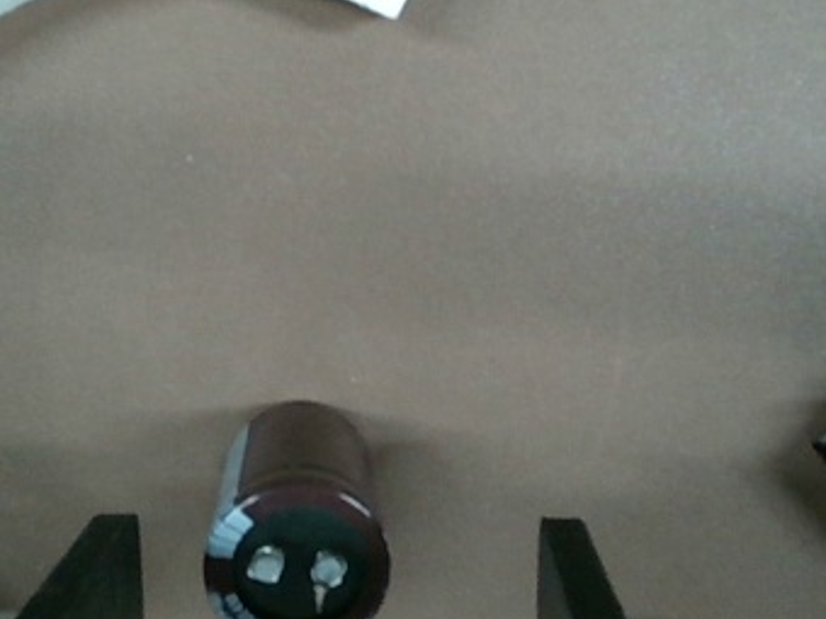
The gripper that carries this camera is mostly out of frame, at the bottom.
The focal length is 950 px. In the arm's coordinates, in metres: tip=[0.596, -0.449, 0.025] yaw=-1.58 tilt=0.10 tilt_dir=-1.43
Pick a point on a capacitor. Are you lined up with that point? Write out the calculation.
Capacitor: pixel (300, 557)
Going straight down, the gripper lands at: (337, 591)
Gap right in the picture ≈ -0.006 m
Gap up in the picture ≈ 0.013 m
Picture right, in the arm's axes = (cos(yaw), sin(yaw)) = (cos(-1.58), sin(-1.58)) = (-0.009, -1.000)
Picture up, in the arm's axes = (-sin(yaw), cos(yaw)) = (1.000, -0.009)
Move = gap right * picture right + gap up * picture up = -0.006 * (-0.009, -1.000) + 0.013 * (1.000, -0.009) = (0.013, 0.006) m
Target = tip + move = (0.596, -0.449) + (0.013, 0.006) = (0.609, -0.443) m
Distance to move = sqrt(0.013^2 + 0.006^2) = 0.014 m
Lined up (within 0.02 m)? 0.014 < 0.02, so yes
